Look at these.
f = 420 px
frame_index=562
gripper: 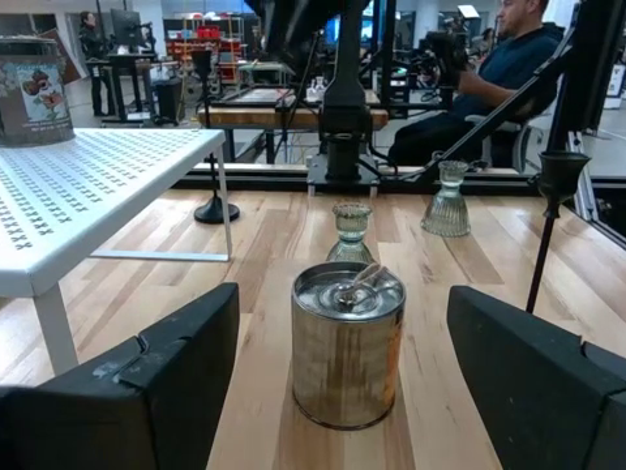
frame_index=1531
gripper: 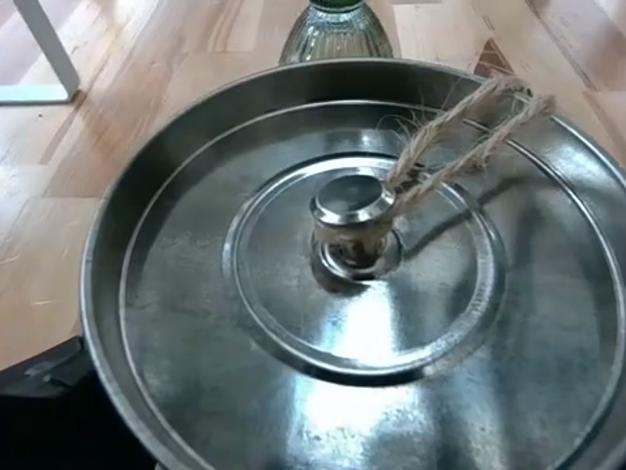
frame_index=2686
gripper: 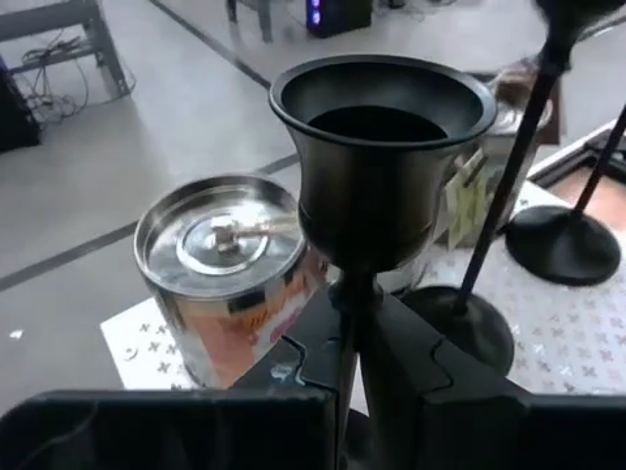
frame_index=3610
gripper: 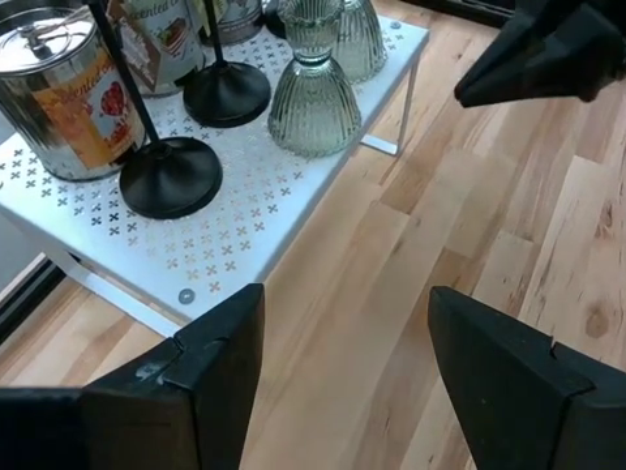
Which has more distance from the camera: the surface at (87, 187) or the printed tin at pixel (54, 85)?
The surface at (87, 187) is further.
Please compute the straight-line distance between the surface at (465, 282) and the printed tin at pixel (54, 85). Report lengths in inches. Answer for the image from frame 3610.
Straight line: 14.7 inches.
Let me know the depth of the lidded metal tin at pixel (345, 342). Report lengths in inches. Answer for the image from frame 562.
Somewhere near 10.3 inches.
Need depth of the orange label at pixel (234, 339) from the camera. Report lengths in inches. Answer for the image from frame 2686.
7.2 inches, roughly.
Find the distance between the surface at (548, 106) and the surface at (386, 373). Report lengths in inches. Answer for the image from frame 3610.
Roughly 16.3 inches.
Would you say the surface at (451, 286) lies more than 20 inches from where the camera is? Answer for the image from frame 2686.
no
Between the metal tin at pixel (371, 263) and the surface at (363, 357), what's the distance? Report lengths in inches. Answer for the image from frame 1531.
About 0.8 inches.
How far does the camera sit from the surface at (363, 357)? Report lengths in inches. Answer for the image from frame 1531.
Somewhere near 3.3 inches.
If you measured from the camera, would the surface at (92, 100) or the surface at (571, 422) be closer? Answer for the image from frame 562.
The nearer one is the surface at (571, 422).
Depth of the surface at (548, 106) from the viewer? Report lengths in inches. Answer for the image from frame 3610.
Approximately 21.6 inches.
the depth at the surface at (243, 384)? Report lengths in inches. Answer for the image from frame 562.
Its depth is about 12.3 inches.
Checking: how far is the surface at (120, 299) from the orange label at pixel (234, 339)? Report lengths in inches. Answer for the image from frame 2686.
Approximately 61.2 inches.
